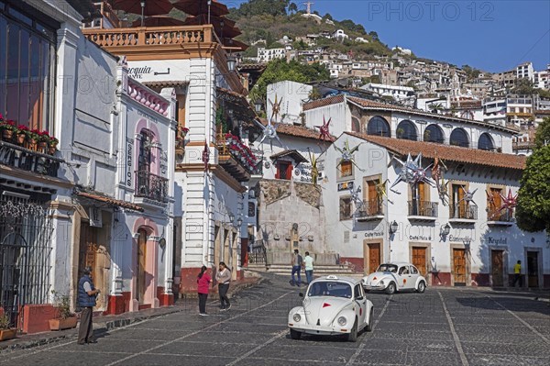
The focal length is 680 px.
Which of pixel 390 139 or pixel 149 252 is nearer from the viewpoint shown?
pixel 149 252

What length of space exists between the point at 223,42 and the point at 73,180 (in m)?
19.7

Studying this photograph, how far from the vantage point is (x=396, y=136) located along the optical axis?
172 feet

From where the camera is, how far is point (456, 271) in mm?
42094

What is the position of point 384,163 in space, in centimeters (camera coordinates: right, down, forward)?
(663, -116, 4116)

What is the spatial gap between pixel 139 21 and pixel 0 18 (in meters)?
17.8

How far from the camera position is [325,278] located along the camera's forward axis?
56.9 ft

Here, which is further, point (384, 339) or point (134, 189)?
point (134, 189)

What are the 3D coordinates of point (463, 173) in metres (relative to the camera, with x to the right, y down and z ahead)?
(11.99, -0.58, 43.31)

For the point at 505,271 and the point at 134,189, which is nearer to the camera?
the point at 134,189

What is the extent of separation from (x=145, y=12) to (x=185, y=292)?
529 inches

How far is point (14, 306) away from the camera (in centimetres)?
1502

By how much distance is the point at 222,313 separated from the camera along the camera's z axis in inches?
834

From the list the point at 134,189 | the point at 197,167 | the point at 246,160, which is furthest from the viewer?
the point at 246,160

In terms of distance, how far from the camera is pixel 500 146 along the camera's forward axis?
187 ft

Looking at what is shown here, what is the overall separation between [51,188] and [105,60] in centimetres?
516

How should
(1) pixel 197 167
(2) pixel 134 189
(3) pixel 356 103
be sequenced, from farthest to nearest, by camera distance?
(3) pixel 356 103, (1) pixel 197 167, (2) pixel 134 189

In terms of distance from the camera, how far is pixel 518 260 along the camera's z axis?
4397 cm

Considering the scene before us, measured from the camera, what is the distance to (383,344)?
14938mm

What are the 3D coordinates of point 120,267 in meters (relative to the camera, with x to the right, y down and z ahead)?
(-4.54, 2.48, 20.00)

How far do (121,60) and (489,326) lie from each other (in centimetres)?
1321

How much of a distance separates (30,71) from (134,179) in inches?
219

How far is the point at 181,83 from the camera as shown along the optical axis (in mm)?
27391
